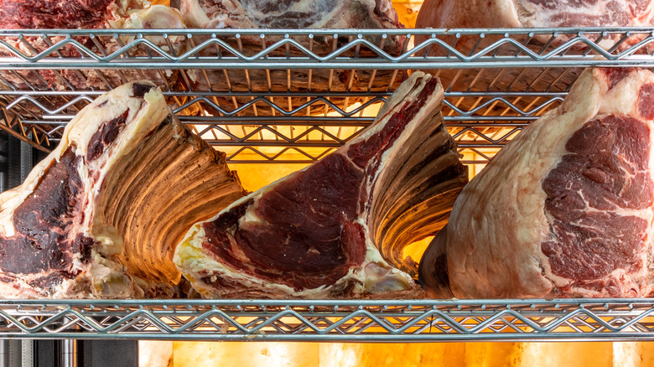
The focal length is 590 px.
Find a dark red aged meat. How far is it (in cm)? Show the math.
Pixel: (338, 213)
Endpoints: (202, 293), (454, 145)
Span in the image = sqrt((454 - 202)^2 + (293 - 145)^2) = 292 px
Actual span: about 28.0 cm
Distance = focal length * actual span / span in the image = 590 * 28.0 / 292 = 56.6 cm
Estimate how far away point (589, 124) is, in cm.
53.2
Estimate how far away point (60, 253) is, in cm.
56.0
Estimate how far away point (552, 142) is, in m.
0.54
